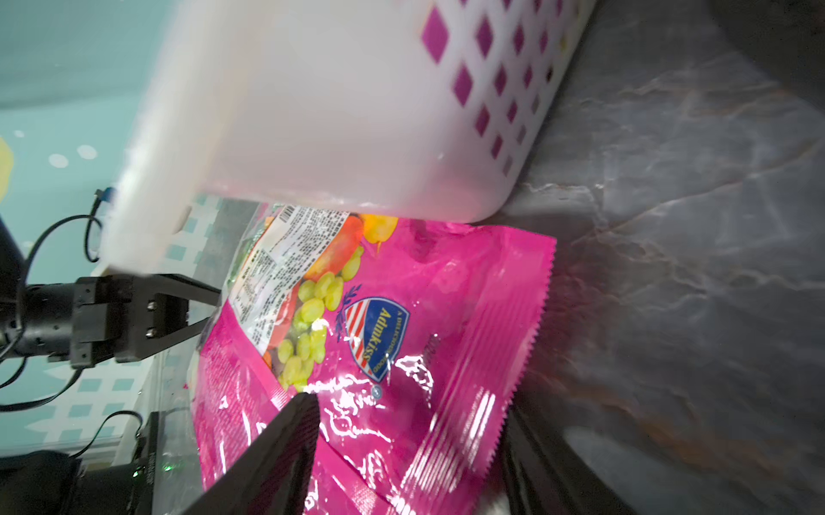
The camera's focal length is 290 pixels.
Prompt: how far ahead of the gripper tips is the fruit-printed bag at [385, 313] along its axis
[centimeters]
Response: 2.7 cm

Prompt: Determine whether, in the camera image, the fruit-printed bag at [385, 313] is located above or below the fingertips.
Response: above

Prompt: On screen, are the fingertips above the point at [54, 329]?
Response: no

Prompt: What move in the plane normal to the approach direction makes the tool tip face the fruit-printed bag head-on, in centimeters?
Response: left: 0.9 cm; up: 1.7 cm

